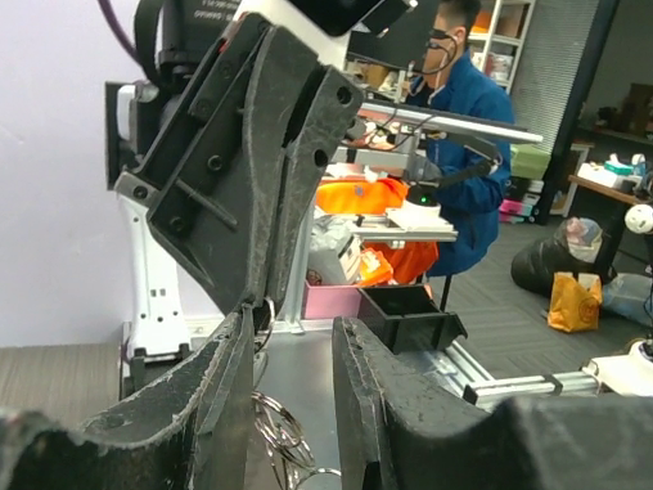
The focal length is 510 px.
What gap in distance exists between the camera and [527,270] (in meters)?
3.398

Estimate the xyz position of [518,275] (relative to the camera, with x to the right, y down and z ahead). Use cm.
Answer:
(131.1, 21.2, 348.4)

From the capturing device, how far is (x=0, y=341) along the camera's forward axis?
763 millimetres

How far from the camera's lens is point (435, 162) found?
58.58 inches

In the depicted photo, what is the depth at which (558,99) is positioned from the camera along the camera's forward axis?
4485mm

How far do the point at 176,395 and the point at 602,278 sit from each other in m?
3.464

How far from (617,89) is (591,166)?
73.72 inches

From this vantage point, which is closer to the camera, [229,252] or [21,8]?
[229,252]

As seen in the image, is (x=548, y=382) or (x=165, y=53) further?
(x=548, y=382)

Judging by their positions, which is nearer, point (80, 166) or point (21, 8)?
point (21, 8)

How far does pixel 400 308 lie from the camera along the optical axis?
3.148 feet

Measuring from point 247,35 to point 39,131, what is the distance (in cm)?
60.5

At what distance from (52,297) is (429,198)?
105.5 cm

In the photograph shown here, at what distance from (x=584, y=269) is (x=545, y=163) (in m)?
1.780

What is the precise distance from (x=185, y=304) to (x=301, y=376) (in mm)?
243

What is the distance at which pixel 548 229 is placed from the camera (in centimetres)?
469.9

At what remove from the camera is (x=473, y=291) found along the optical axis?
129.62 inches

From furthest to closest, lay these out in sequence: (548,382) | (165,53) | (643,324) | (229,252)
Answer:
(643,324) → (548,382) → (165,53) → (229,252)

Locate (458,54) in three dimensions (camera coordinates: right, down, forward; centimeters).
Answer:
(37.4, -54.2, 146.9)

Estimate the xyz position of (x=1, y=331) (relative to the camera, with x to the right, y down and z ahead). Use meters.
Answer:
(-0.508, 0.134, 0.759)

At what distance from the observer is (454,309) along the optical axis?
2997 millimetres

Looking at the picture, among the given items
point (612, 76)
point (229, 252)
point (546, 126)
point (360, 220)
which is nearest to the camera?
point (229, 252)

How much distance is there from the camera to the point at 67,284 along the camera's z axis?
77.1cm
